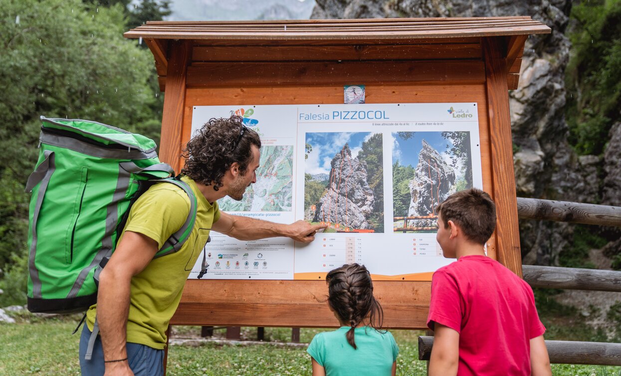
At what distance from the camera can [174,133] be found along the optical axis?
312cm

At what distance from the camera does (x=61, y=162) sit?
196cm

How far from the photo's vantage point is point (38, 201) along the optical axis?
1919mm

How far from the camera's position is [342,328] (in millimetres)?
2283

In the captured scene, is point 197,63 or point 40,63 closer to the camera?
point 197,63

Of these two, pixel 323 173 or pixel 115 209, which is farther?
pixel 323 173

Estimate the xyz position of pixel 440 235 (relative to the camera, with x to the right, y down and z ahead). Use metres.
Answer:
(0.66, 0.24, 2.24)

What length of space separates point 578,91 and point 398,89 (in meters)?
19.0

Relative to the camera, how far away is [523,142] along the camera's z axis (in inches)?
534

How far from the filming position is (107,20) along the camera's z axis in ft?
62.0

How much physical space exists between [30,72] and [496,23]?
595 inches

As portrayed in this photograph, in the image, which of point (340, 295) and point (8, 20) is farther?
point (8, 20)

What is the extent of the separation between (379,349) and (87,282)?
1.41 meters

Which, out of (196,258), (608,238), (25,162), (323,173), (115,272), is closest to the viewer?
(115,272)

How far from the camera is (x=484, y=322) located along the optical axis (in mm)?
1894

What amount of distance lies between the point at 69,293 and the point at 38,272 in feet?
0.54

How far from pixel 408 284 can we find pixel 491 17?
6.51 ft

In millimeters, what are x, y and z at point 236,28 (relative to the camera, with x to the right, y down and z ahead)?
(-514, -1116, 3047)

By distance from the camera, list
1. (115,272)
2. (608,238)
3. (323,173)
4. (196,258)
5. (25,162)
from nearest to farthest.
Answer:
(115,272) < (196,258) < (323,173) < (25,162) < (608,238)

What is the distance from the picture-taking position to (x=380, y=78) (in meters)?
3.15

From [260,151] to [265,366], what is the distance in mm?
4835

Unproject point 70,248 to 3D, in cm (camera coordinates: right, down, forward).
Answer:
(-103, 26, 187)

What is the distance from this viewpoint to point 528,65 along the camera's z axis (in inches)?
532
